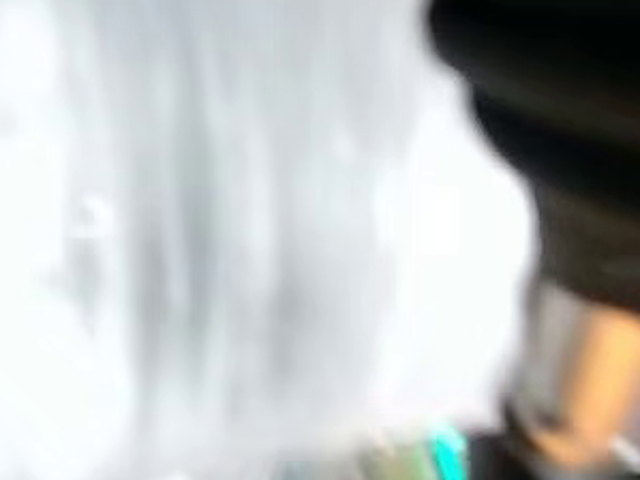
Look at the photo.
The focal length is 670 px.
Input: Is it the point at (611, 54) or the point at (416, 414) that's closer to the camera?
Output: The point at (611, 54).
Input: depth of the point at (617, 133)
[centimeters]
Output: It's about 7.4 cm away.
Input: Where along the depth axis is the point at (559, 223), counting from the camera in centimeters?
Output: Maybe 9.5 cm.
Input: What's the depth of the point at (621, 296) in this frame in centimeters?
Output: It's roughly 9.9 cm from the lens.
